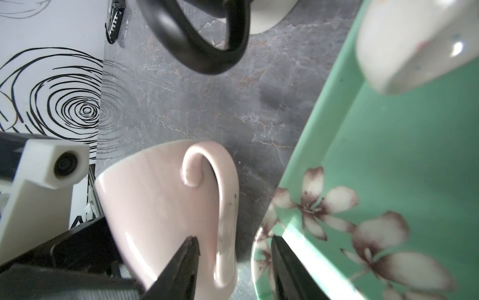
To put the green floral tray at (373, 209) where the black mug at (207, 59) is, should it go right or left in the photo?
left

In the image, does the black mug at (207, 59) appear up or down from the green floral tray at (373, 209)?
up

